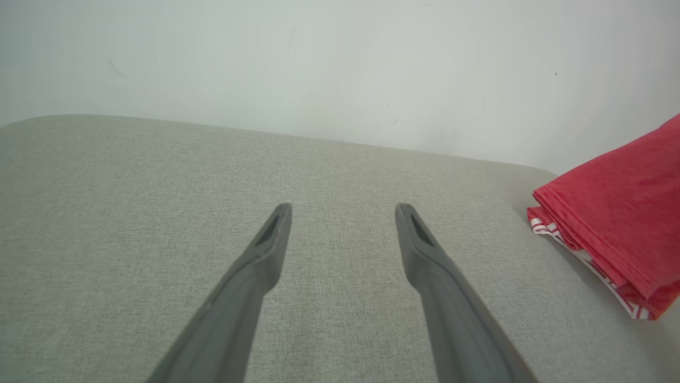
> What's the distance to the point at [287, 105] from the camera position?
It's 55.2 cm away.
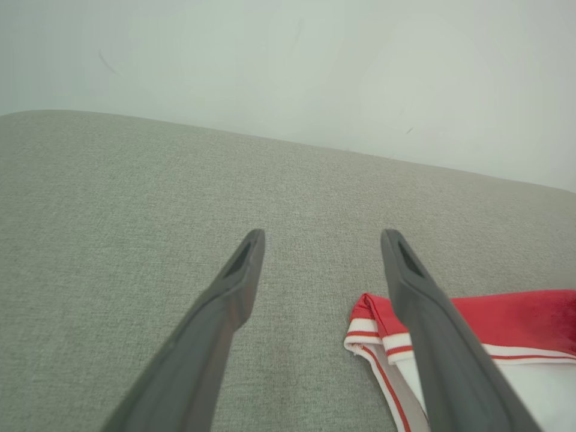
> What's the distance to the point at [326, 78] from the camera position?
It's 52.2 cm away.
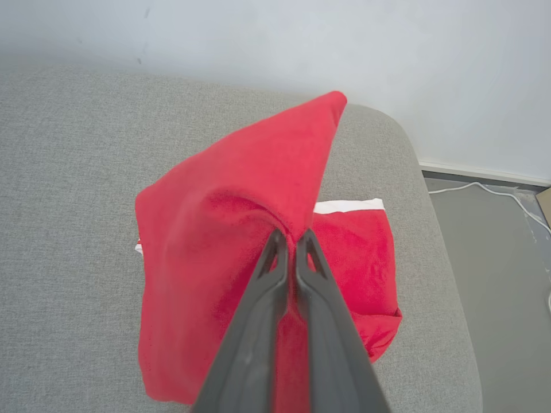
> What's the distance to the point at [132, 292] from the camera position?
It's 26.0 cm away.
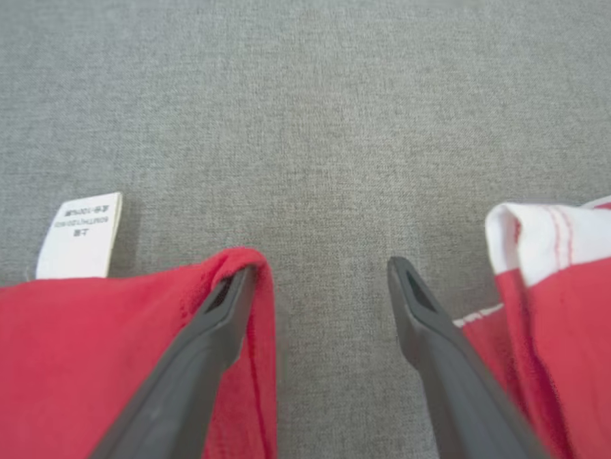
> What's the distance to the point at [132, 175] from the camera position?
It's 14.3 cm away.
